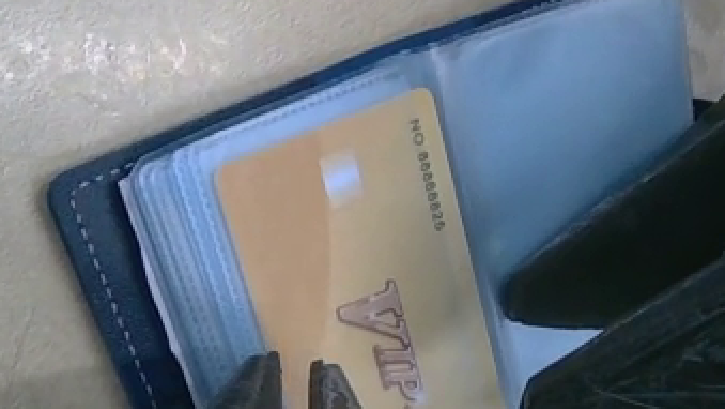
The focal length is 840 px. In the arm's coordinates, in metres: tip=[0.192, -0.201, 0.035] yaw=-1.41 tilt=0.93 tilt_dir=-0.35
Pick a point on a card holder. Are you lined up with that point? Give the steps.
Card holder: pixel (90, 210)
Where the gripper would land if lowered vertically: (270, 369)
Gap right in the picture ≈ -0.030 m
Gap up in the picture ≈ 0.029 m
Picture right, in the arm's axes = (cos(yaw), sin(yaw)) = (cos(-1.41), sin(-1.41)) = (0.160, -0.987)
Picture up, in the arm's axes = (-sin(yaw), cos(yaw)) = (0.987, 0.160)
Move = gap right · picture right + gap up · picture up = -0.030 · (0.160, -0.987) + 0.029 · (0.987, 0.160) = (0.024, 0.034) m
Goal = tip + move = (0.192, -0.201) + (0.024, 0.034) = (0.216, -0.167) m
Length of the move = √(0.024² + 0.034²) = 0.042 m
Lined up (within 0.02 m)? 0.042 ≥ 0.02, so no
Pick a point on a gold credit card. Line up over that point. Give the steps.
Gold credit card: pixel (341, 213)
Where the gripper would land if lowered vertically: (270, 369)
Gap right in the picture ≈ 0.020 m
Gap up in the picture ≈ 0.028 m
Picture right, in the arm's axes = (cos(yaw), sin(yaw)) = (cos(-1.41), sin(-1.41)) = (0.160, -0.987)
Picture up, in the arm's axes = (-sin(yaw), cos(yaw)) = (0.987, 0.160)
Move = gap right · picture right + gap up · picture up = 0.020 · (0.160, -0.987) + 0.028 · (0.987, 0.160) = (0.031, -0.015) m
Goal = tip + move = (0.192, -0.201) + (0.031, -0.015) = (0.223, -0.216) m
Length of the move = √(0.031² + (-0.015)²) = 0.034 m
Lined up before the move (within 0.02 m)? 0.034 ≥ 0.02, so no
